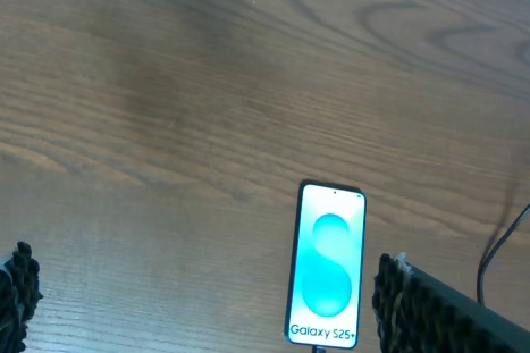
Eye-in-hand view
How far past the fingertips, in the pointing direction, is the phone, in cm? Approximately 21.1cm.
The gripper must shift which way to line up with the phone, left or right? Right.
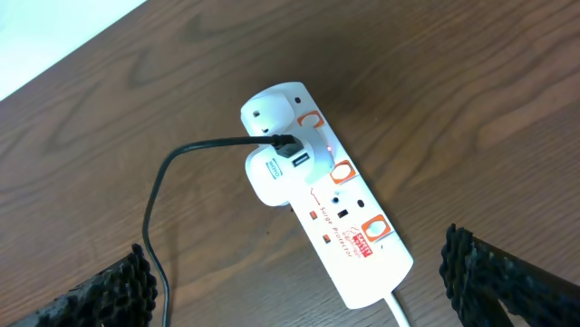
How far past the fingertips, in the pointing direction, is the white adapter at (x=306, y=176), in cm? Approximately 13.0cm.
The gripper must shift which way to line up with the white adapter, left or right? Right.
